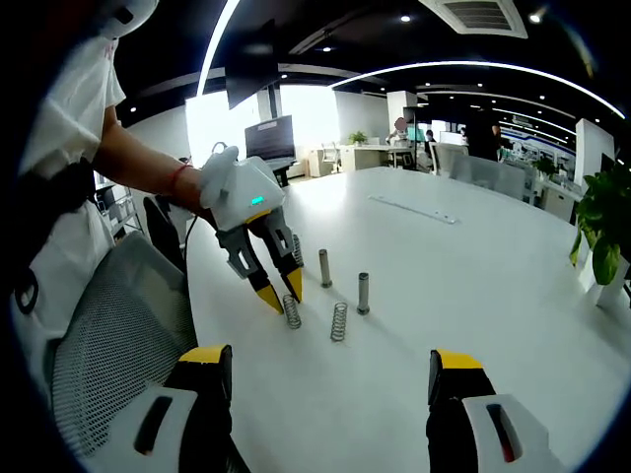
- Give me the depth of the surface at (392, 413). (in m)
- about 0.140 metres
- How far is the surface at (471, 162) from the surface at (392, 413)? (in m)
- about 1.157 metres
- Estimate, in the real 3D scene, the distance from the surface at (289, 299) to the surface at (398, 143). (in m)
- about 4.599 metres
- How distant is the surface at (171, 125) from the surface at (455, 307)? (in m)
- about 4.612 metres
- Which is the more faraway one, the surface at (289, 299) or the surface at (398, 143)?
- the surface at (398, 143)
